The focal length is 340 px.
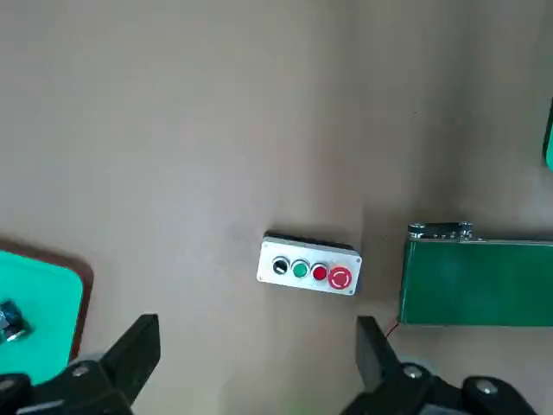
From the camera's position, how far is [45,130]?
0.581 meters

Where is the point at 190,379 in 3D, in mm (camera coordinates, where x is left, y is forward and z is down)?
(177, 675, 338)

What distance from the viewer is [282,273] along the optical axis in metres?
0.545

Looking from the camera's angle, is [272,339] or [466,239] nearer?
[466,239]

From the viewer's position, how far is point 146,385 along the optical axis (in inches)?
26.63

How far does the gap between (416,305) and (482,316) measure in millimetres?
120

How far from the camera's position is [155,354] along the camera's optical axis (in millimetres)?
140

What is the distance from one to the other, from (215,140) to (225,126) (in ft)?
0.096

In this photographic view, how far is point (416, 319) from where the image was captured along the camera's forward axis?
0.587 m

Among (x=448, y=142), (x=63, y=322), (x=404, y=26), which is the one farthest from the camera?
(x=63, y=322)

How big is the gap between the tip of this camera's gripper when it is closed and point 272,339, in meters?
0.543

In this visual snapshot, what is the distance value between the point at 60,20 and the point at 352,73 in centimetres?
49.3

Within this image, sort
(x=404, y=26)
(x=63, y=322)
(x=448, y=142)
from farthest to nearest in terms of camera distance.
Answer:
1. (x=63, y=322)
2. (x=448, y=142)
3. (x=404, y=26)

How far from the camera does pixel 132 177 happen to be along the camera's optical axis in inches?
23.57

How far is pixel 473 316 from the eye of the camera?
58.7 cm

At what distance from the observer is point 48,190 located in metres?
0.601

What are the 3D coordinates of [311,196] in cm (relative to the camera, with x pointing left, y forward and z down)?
(-6.1, 60.9, -2.8)

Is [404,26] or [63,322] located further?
[63,322]

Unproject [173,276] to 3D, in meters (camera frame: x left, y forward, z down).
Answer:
(0.198, 0.634, 0.121)

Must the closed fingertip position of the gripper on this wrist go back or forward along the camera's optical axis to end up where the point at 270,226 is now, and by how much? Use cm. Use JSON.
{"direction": "forward", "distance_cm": 46.2}

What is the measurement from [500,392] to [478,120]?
619 mm

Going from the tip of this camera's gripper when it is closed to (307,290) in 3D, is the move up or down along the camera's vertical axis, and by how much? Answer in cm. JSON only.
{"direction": "down", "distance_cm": 10.0}

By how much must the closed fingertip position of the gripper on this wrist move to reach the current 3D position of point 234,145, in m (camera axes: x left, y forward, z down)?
(0.068, 0.435, -0.168)

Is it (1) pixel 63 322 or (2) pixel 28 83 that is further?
(1) pixel 63 322

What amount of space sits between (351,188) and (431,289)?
0.222 meters

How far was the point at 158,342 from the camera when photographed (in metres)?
0.154

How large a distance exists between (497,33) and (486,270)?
1.320 feet
